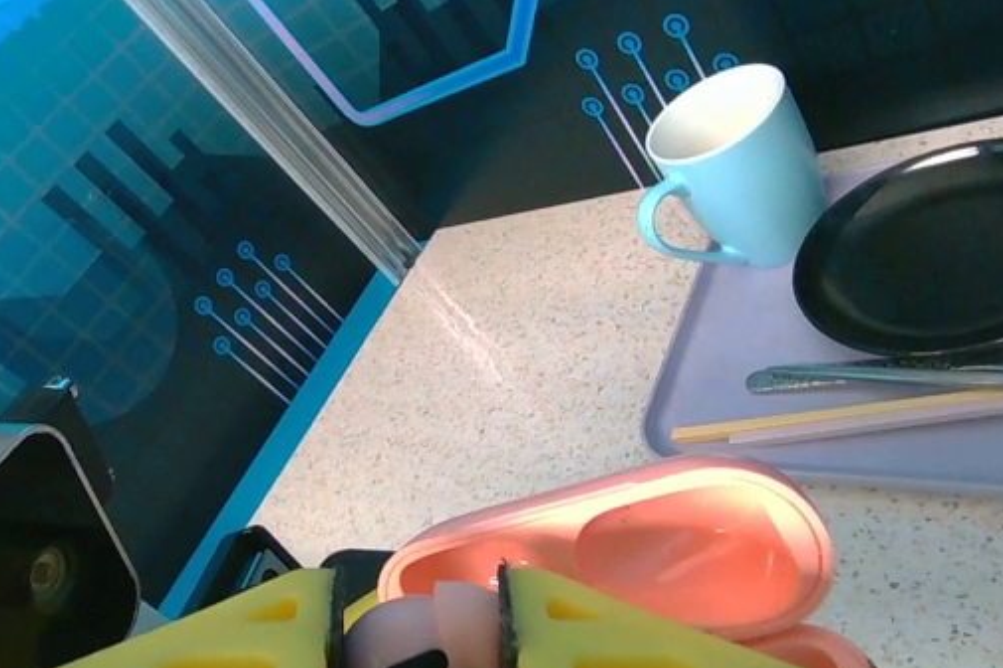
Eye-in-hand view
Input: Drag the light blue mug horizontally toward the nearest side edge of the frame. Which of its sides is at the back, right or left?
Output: left
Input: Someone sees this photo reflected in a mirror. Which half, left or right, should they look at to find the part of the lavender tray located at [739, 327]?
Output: left
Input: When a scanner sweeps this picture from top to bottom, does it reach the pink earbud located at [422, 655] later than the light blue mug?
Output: yes
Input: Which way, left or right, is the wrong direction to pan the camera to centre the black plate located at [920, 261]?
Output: left
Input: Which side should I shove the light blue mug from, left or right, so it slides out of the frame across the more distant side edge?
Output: right
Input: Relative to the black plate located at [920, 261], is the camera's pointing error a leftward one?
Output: yes
